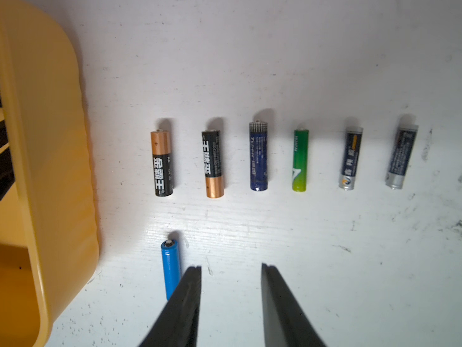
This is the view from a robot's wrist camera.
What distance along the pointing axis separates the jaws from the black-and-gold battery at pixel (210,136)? Roughly 8.0 cm
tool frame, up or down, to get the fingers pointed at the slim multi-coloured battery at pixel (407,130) Up
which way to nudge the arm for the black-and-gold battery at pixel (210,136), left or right Left
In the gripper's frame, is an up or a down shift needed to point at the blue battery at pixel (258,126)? Up
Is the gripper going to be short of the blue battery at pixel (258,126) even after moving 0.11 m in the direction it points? No
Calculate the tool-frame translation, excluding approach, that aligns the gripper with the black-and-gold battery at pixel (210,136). 1.4 cm to the left, 3.2 cm up
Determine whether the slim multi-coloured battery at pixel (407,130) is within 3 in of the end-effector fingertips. No
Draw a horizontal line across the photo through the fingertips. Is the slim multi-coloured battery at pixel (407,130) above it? Yes
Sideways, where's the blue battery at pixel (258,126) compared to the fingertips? 2.0 cm to the right
